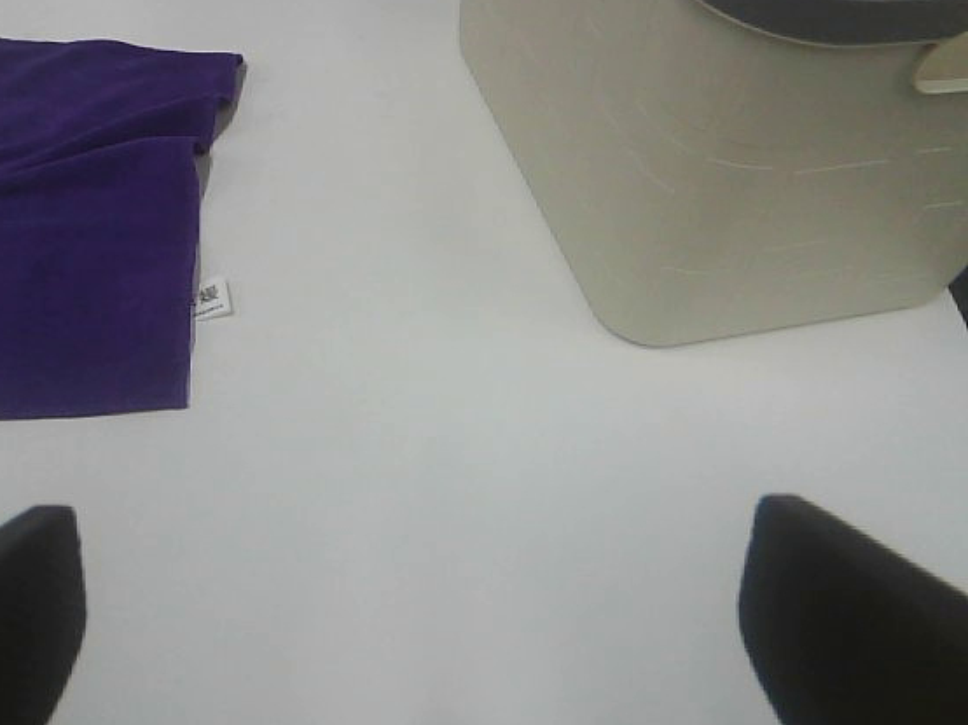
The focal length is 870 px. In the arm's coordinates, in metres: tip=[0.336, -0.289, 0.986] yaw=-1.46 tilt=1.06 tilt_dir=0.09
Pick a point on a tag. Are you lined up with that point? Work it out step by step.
Tag: pixel (212, 299)
Where the gripper would land if lowered vertically: below the image
Error right in the image ≈ -0.087 m
Error up in the image ≈ 0.253 m
Image right, in the arm's axes = (cos(yaw), sin(yaw)) = (cos(-1.46), sin(-1.46)) = (0.111, -0.994)
Image up, in the arm's axes = (-sin(yaw), cos(yaw)) = (0.994, 0.111)
Move = error right · image right + error up · image up = -0.087 · (0.111, -0.994) + 0.253 · (0.994, 0.111) = (0.242, 0.115) m
Target = tip + move = (0.336, -0.289) + (0.242, 0.115) = (0.578, -0.174) m
Length of the move = √(0.242² + 0.115²) = 0.268 m
Lined up (within 0.02 m)? 0.268 ≥ 0.02, so no
